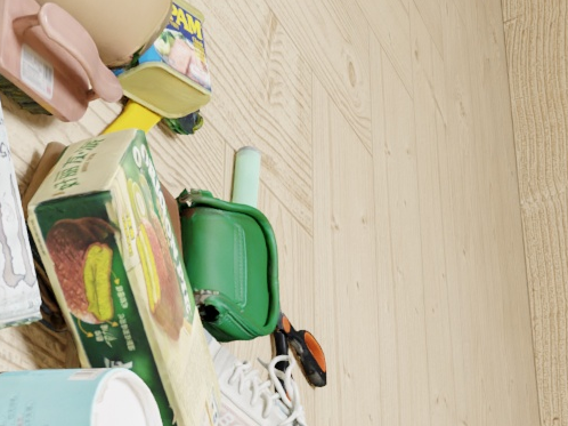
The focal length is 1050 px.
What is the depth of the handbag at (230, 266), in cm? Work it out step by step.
Opposite edges: (208, 191), (224, 342)
True size ≈ 13.8 cm
Size in the image = √((224 − 208)² + (342 − 191)²) = 152 px
Distance from the camera = focal length × true size / size in the image = 1050 × 13.8 / 152 = 95.3 cm
